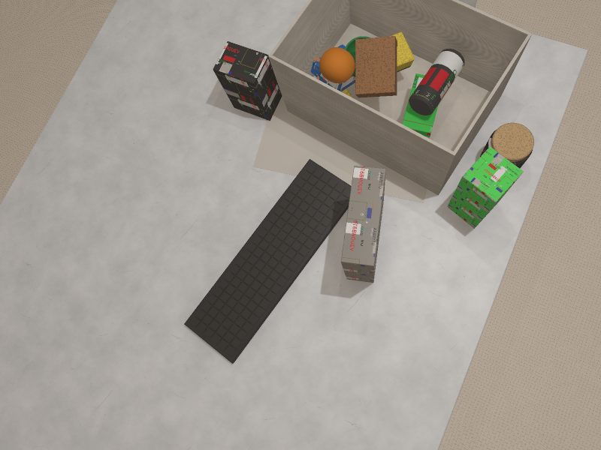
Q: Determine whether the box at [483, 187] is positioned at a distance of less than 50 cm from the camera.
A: No.
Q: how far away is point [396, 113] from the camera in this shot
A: About 111.2 cm from the camera.
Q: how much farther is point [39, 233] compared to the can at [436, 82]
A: Approximately 18.6 cm.
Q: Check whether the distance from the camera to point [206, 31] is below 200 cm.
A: Yes.
